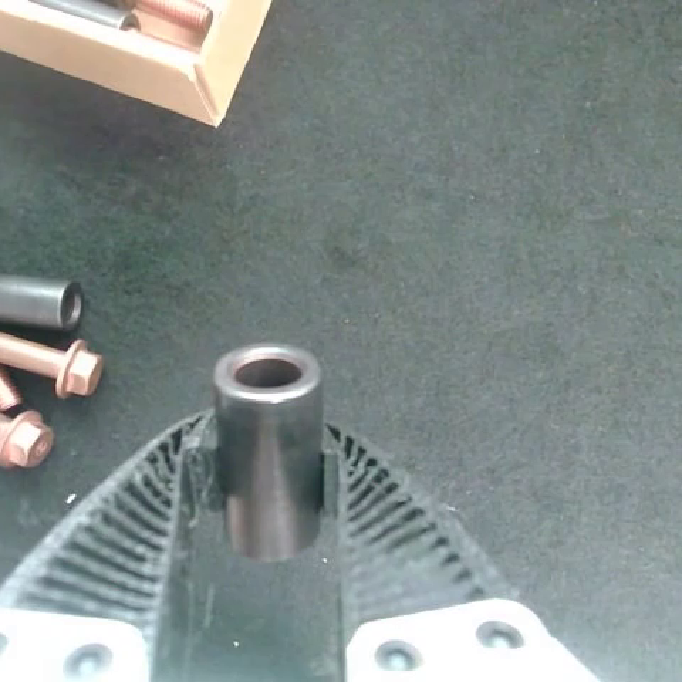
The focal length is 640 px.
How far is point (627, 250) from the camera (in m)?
0.224
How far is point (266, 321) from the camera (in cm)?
22.8
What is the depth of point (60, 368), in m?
0.215
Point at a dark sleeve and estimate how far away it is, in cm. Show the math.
Location: (264, 428)
Edge pixels: (266, 345), (275, 561)
Apparent span = √((275 - 266)² + (561 - 345)²) = 216 px
Physical span ≈ 4.2 cm
Depth = focal length · physical span / apparent span = 640 · 4.2 / 216 = 12.4 cm
